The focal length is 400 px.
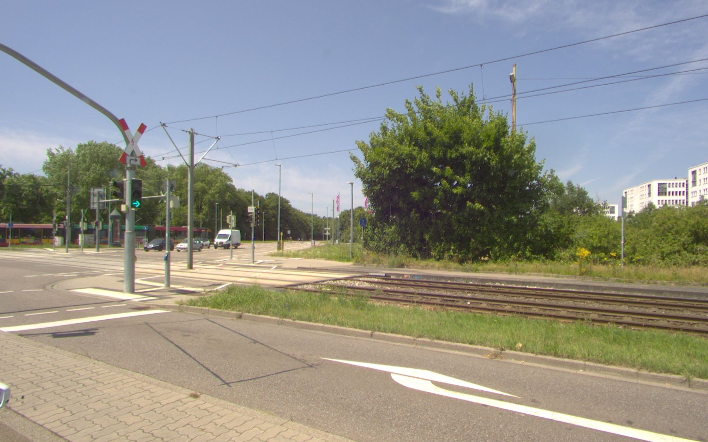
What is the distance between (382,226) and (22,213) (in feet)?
244

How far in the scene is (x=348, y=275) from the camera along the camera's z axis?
60.4 feet

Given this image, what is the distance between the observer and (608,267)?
18362 mm

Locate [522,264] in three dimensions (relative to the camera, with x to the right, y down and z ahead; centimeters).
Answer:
(901, 224, 2100)

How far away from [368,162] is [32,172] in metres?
70.4

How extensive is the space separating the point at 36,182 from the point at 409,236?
7385 centimetres

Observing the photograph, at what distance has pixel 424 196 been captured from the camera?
2403 cm

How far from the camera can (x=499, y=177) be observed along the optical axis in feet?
69.5

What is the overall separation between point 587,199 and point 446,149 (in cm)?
5452

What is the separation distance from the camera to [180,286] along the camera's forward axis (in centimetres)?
1340

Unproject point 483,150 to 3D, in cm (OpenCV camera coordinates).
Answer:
(673, -351, 2065)

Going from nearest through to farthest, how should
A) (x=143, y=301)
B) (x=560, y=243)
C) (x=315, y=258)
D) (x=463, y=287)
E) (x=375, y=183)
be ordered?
(x=143, y=301) < (x=463, y=287) < (x=560, y=243) < (x=375, y=183) < (x=315, y=258)

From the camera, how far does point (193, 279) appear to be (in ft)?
52.2

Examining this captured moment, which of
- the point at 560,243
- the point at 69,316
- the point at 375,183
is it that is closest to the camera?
the point at 69,316

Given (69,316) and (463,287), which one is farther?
(463,287)

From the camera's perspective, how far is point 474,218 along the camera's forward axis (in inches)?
1077

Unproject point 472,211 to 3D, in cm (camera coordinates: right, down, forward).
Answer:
(680, -54, 2256)

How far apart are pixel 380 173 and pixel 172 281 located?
13569mm

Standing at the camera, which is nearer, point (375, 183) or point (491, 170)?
point (491, 170)

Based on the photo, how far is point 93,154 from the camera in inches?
2904

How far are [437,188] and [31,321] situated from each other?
64.2 ft

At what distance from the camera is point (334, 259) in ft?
94.8

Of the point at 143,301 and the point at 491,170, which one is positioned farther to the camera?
the point at 491,170
